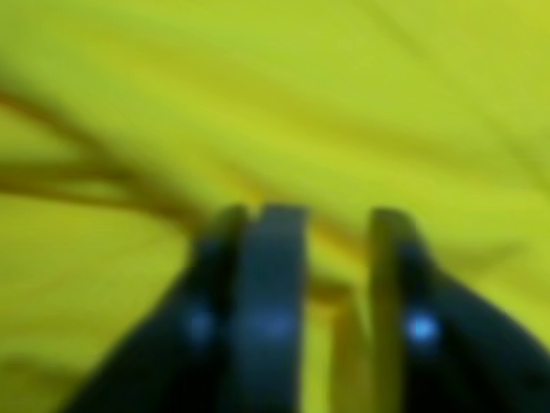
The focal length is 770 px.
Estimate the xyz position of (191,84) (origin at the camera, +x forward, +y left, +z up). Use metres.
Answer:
(0.167, 0.017, 0.024)

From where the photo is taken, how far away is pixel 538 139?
15.5 centimetres

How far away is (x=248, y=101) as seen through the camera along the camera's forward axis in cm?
16.5

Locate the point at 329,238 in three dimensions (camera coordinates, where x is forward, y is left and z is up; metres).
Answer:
(0.155, -0.011, -0.007)

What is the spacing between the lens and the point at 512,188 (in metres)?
0.153

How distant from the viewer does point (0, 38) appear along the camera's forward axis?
0.169 m

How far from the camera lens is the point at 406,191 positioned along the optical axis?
0.512ft

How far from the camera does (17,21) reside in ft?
0.559

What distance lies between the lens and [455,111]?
159 millimetres

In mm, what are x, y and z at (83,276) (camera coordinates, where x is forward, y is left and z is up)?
(164, 40, -15)

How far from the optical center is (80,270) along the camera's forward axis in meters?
0.164

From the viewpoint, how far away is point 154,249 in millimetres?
162
